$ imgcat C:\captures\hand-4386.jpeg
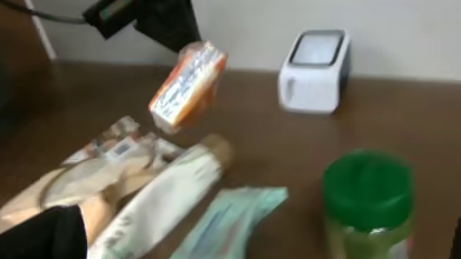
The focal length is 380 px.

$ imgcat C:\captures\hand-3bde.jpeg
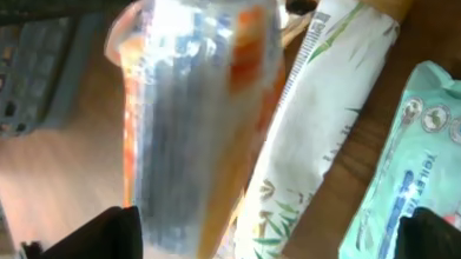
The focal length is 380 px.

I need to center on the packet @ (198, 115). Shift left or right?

left

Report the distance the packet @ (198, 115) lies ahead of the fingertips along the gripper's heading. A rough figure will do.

5 mm

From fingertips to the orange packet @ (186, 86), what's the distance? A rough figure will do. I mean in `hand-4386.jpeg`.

220 mm

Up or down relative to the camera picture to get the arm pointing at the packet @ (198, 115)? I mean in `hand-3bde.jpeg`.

up

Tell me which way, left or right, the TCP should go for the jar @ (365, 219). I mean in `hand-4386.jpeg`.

right

